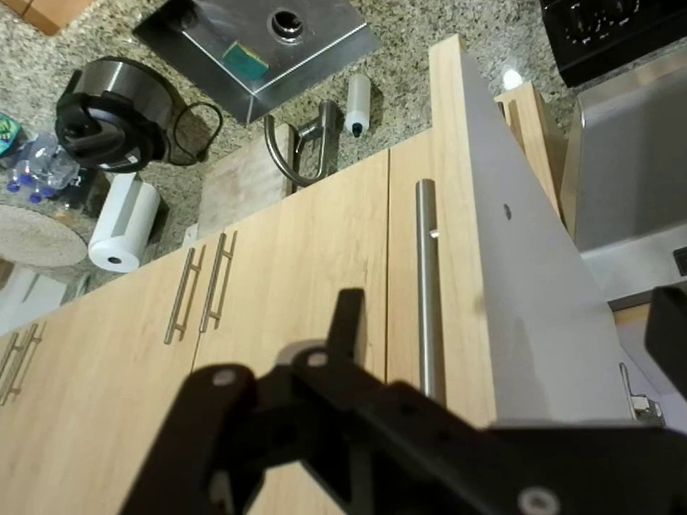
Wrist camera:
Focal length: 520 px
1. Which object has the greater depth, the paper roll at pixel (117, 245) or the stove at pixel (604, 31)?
the paper roll
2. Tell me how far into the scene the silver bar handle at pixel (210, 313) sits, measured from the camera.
903 mm
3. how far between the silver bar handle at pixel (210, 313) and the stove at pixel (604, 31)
892 mm
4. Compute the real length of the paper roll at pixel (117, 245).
295 mm
